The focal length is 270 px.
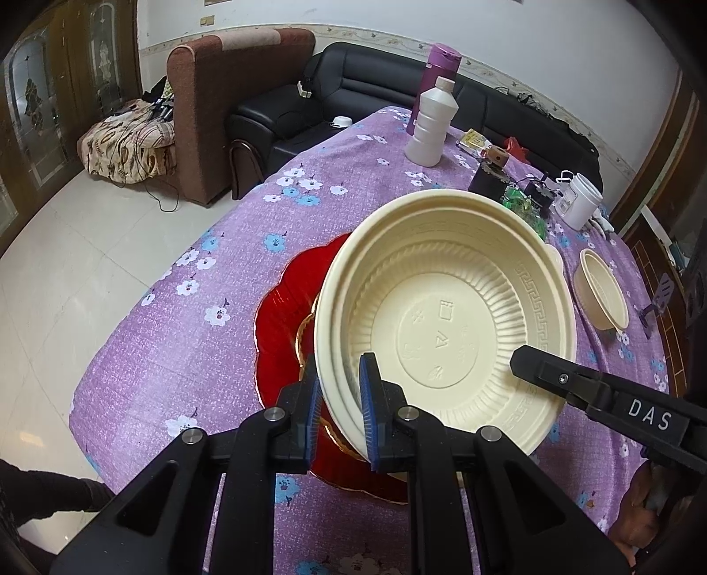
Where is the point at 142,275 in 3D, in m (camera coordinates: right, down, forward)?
(-0.952, -0.069, 1.059)

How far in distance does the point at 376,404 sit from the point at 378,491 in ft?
0.249

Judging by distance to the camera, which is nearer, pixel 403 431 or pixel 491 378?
pixel 403 431

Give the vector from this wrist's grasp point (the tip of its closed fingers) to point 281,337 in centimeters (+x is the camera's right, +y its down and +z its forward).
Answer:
(-3.6, -0.6, 3.3)

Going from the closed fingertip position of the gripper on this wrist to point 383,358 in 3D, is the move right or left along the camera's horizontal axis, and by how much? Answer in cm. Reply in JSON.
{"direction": "right", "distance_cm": 2.4}

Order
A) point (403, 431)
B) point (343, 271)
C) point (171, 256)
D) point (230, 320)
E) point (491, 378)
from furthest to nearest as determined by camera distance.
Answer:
point (171, 256), point (230, 320), point (491, 378), point (343, 271), point (403, 431)

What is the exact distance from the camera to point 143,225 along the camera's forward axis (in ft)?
4.016

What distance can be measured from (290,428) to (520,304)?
0.148 metres

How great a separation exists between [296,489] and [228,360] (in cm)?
10.5

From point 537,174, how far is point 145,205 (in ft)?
6.243

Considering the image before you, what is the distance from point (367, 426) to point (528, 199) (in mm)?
476

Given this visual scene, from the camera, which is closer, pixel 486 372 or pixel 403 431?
pixel 403 431

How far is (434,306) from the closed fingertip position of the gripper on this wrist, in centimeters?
6.6

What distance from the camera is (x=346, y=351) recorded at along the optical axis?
11.9 cm

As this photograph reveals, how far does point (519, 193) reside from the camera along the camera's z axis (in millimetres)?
374

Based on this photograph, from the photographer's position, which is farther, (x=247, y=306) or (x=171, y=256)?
(x=171, y=256)

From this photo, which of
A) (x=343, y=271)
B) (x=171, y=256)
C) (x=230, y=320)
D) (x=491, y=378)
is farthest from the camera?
(x=171, y=256)

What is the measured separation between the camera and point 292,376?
6.06 inches

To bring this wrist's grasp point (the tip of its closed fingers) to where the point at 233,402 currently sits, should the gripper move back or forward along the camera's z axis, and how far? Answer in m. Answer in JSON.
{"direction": "forward", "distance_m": 0.038}

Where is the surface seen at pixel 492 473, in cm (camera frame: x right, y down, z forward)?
(3.9, 4.7, 5.0)

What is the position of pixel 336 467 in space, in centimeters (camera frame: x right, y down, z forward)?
(-0.2, 9.4, 12.3)

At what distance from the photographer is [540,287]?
129mm

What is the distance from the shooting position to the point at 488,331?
153 millimetres

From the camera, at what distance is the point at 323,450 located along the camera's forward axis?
0.129 m

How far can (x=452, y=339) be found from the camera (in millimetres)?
152

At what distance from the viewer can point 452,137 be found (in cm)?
52.4

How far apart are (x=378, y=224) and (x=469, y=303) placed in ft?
0.267
